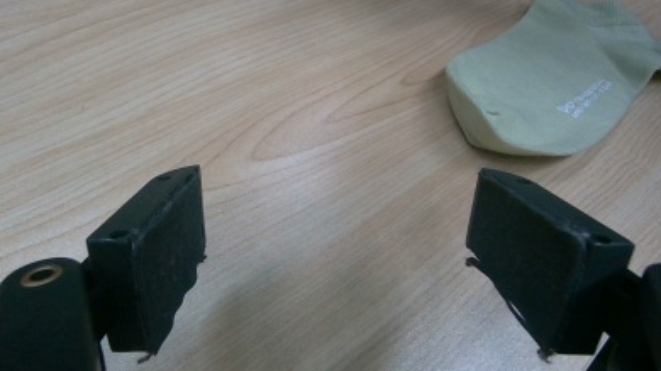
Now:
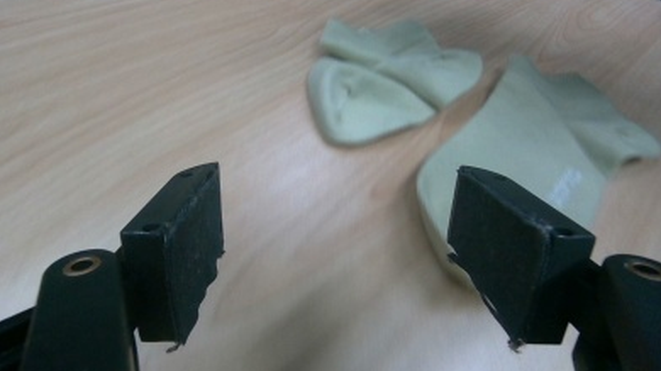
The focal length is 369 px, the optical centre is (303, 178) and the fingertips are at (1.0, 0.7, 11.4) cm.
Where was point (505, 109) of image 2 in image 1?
[536, 27]
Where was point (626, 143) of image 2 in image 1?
[660, 58]
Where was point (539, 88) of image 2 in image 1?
[573, 9]
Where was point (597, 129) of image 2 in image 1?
[631, 47]
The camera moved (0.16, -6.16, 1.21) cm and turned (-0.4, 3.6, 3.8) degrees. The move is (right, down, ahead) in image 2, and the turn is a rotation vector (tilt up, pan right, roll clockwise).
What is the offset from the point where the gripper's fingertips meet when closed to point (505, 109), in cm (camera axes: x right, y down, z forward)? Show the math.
In image 1: (536, 27)
Lens distortion: small
Corrected for the turn = (536, 27) rotated by (0.4, -3.6, -3.8) degrees = (495, 16)
Parallax in y = 16 - 109 = -93 px
Pixels from centre = 16 - 178 = -162 px
Depth = (focal length × move down - pixels from centre × move ahead) / parallax = (369 × (-6.16) - (-162) × 1.21) / (-93) = (-2273.04 - (-196.02)) / (-93) = -2077.02 / (-93) = 22.3 cm
Right of the camera = (x - centre x) × depth / focal length = (505 - 303) × 22.3 / 369 = 12.2 cm
Down from the camera = (y - centre y) × depth / focal length = (109 - 178) × 22.3 / 369 = -4.2 cm
From the fingertips = (right, down, depth) - fingertips = (12.2, -4.2, 22.3) - (1.0, 0.7, 11.4) = (11.2, -4.9, 10.9) cm
Would closing now pinch that exact spot? no
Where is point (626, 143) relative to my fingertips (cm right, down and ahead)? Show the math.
In image 1: (660, 58)
Lens distortion: small
Corrected for the turn = (660, 58) rotated by (0.4, -3.6, -3.8) degrees = (610, 40)
Parallax in y = 40 - 143 = -103 px
Pixels from centre = 40 - 178 = -138 px
Depth = (focal length × move down - pixels from centre × move ahead) / parallax = (369 × (-6.16) - (-138) × 1.21) / (-103) = (-2273.04 - (-166.98)) / (-103) = -2106.06 / (-103) = 20.4 cm
Right of the camera ≈ 18.0 cm
Down from the camera ≈ -2.0 cm
From the fingertips = (right, down, depth) - fingertips = (18.0, -2.0, 20.4) - (1.0, 0.7, 11.4) = (17.0, -2.7, 9.0) cm
Would closing now pinch that exact spot? no
